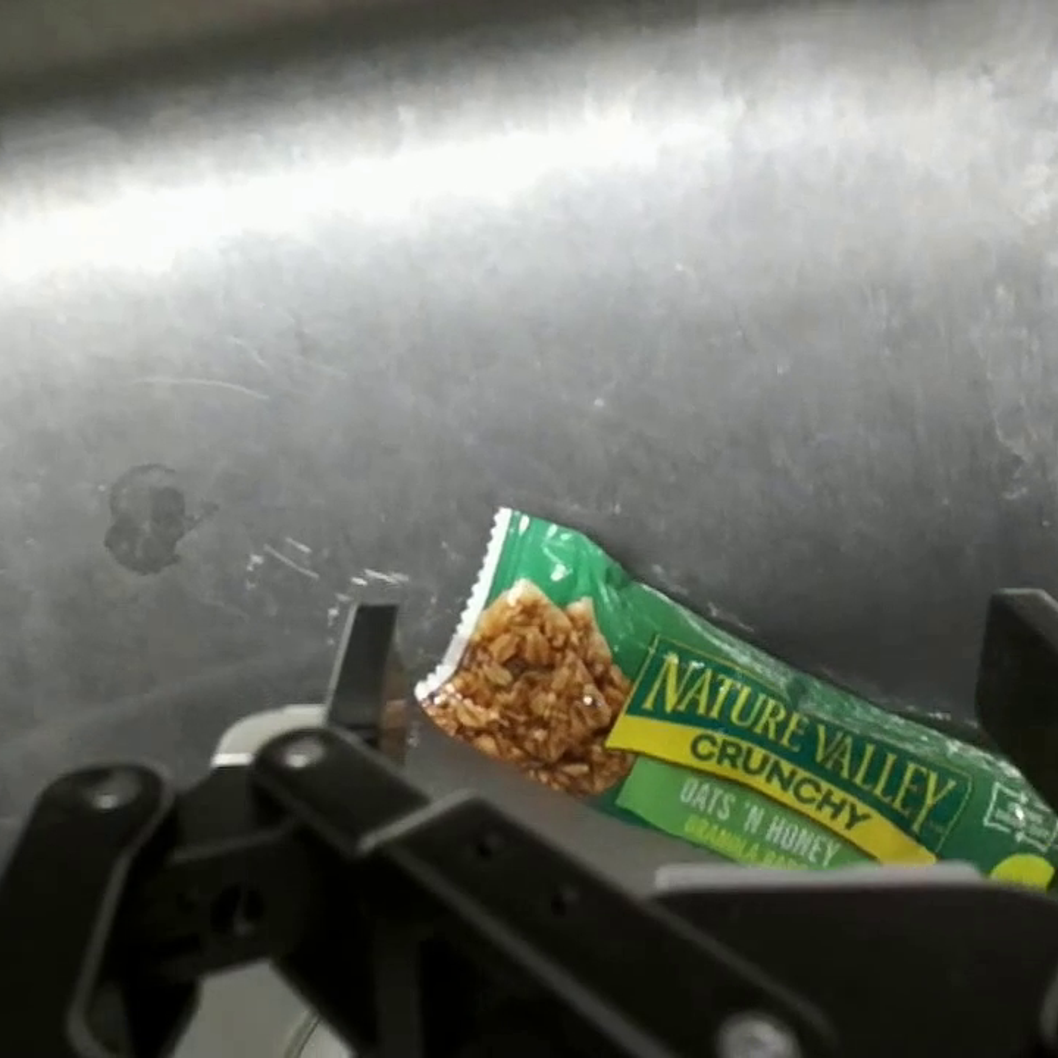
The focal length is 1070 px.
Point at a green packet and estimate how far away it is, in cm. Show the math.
Pixel: (588, 685)
Edge pixels: (702, 846), (795, 671)
Size in pixels = √((795 - 702)² + (846 - 671)²) = 198 px
Actual size ≈ 3.9 cm
Depth = focal length × actual size / size in pixels = 1070 × 3.9 / 198 = 21.1 cm
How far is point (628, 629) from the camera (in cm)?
21.1
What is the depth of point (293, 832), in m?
0.107
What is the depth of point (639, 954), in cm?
7.7
